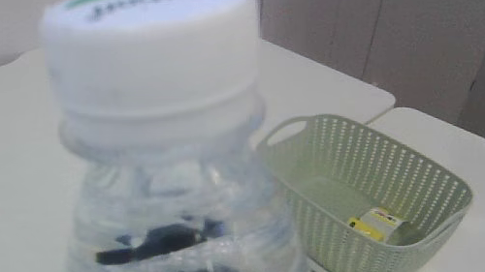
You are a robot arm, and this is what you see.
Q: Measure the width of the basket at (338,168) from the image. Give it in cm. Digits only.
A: 17.3
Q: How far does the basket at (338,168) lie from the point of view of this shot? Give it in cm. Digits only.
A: 63.0
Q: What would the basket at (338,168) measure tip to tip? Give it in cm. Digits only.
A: 25.2
